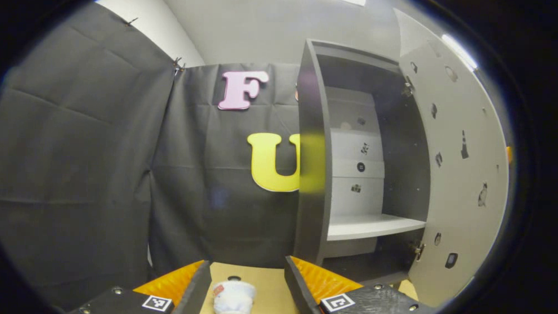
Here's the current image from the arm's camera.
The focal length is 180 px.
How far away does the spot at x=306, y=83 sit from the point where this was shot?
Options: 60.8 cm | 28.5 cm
60.8 cm
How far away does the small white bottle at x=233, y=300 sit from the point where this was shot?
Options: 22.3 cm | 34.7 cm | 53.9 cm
34.7 cm
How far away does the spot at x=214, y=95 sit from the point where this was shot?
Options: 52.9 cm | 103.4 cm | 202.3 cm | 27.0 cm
103.4 cm
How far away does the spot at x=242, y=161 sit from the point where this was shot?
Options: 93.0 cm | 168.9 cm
93.0 cm
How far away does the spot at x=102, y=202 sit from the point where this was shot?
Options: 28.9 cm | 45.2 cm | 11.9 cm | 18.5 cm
45.2 cm
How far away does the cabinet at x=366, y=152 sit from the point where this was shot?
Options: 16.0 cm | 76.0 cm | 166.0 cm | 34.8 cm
76.0 cm
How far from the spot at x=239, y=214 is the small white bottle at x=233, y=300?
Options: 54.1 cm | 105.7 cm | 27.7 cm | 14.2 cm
54.1 cm
